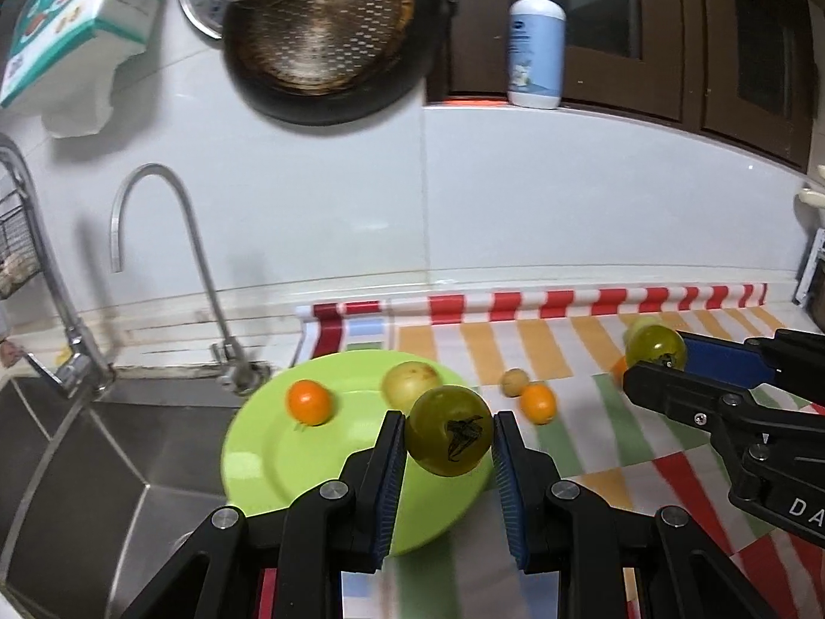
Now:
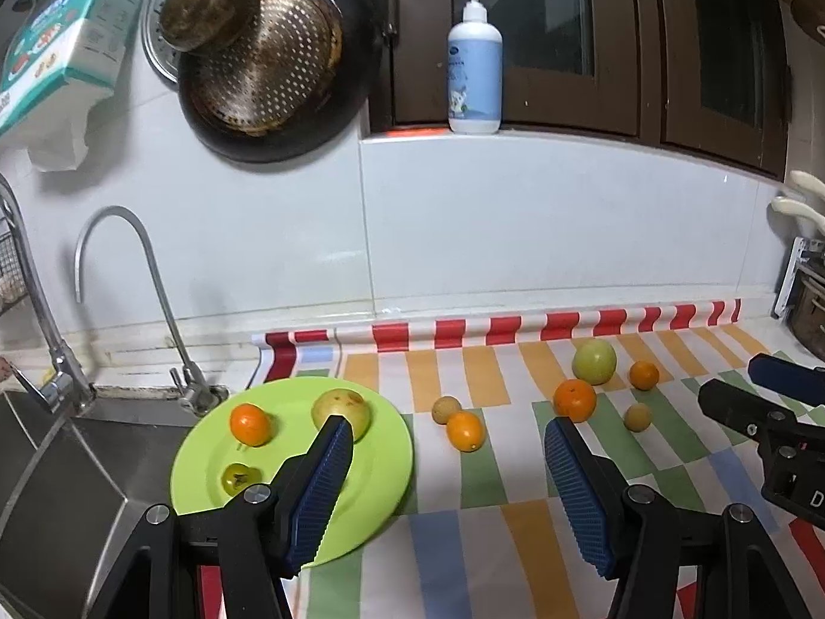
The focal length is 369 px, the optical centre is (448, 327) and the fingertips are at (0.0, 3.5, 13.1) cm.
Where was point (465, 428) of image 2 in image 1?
[541, 400]
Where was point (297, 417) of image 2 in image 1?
[357, 393]
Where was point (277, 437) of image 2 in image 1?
[338, 415]
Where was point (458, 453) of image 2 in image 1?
[532, 425]
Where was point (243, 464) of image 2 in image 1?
[300, 445]
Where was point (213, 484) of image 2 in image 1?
[270, 468]
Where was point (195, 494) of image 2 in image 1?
[250, 481]
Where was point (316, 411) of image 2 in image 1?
[389, 386]
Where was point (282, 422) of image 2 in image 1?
[341, 399]
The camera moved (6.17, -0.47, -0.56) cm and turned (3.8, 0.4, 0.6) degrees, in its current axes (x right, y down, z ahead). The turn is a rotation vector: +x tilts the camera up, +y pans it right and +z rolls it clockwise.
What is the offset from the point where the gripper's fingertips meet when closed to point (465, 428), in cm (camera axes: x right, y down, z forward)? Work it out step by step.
In image 1: (541, 400)
Lens distortion: small
Corrected for the turn = (541, 400) rotated by (-3.8, -0.4, -0.6) degrees = (541, 425)
Disparity in x = 541 - 465 = 76 px
Pixels from centre = 541 - 448 = 93 px
Depth = (focal length × move right - pixels from centre × move ahead) / disparity = (369 × 6.17 - 93 × (-0.56)) / 76 = (2276.73 - (-52.08)) / 76 = 2328.81 / 76 = 30.6 cm
Right of the camera ≈ 1.5 cm
Down from the camera ≈ 8.6 cm
From the fingertips = (right, down, depth) - fingertips = (1.5, 8.6, 30.6) - (0.0, 3.5, 13.1) = (1.5, 5.1, 17.5) cm
Is that point where the fingertips would close? no
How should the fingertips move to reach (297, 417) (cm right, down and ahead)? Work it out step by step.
In image 1: (357, 393)
Lens distortion: too large to triangulate
Depth ≈ 33.2 cm
Right of the camera ≈ -14.9 cm
Down from the camera ≈ 8.8 cm
From the fingertips = (right, down, depth) - fingertips = (-14.9, 8.8, 33.2) - (0.0, 3.5, 13.1) = (-14.9, 5.3, 20.1) cm
Is that point where the fingertips would close? no
